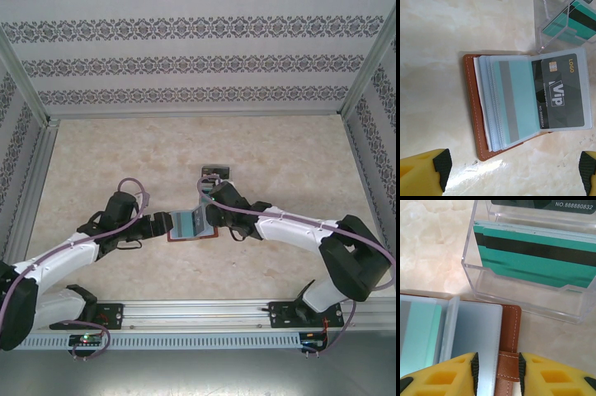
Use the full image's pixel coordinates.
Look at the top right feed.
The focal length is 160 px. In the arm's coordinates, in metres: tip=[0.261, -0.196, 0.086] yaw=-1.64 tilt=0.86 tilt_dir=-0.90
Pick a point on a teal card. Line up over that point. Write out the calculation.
Teal card: at (523, 98)
Going straight down, the gripper lands at: (463, 141)
Error right in the image: about 0.062 m
Error up in the image: about 0.043 m
Image right, in the arm's axes = (cos(yaw), sin(yaw)) = (cos(-1.64), sin(-1.64)) = (-0.069, -0.998)
Image up, in the arm's axes = (-sin(yaw), cos(yaw)) = (0.998, -0.069)
Move = error right * image right + error up * image up = 0.062 * (-0.069, -0.998) + 0.043 * (0.998, -0.069) = (0.039, -0.065) m
Goal = tip + move = (0.261, -0.196) + (0.039, -0.065) = (0.300, -0.261) m
Distance to move = sqrt(0.039^2 + (-0.065)^2) = 0.076 m
Lined up already (within 0.02 m)? 0.076 >= 0.02, so no
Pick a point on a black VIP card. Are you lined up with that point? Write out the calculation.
Black VIP card: at (562, 94)
Going straight down, the gripper lands at: (463, 141)
Error right in the image: about 0.102 m
Error up in the image: about 0.049 m
Image right, in the arm's axes = (cos(yaw), sin(yaw)) = (cos(-1.64), sin(-1.64)) = (-0.069, -0.998)
Image up, in the arm's axes = (-sin(yaw), cos(yaw)) = (0.998, -0.069)
Move = error right * image right + error up * image up = 0.102 * (-0.069, -0.998) + 0.049 * (0.998, -0.069) = (0.042, -0.105) m
Goal = tip + move = (0.261, -0.196) + (0.042, -0.105) = (0.303, -0.301) m
Distance to move = sqrt(0.042^2 + (-0.105)^2) = 0.113 m
Lined up (within 0.02 m)? 0.113 >= 0.02, so no
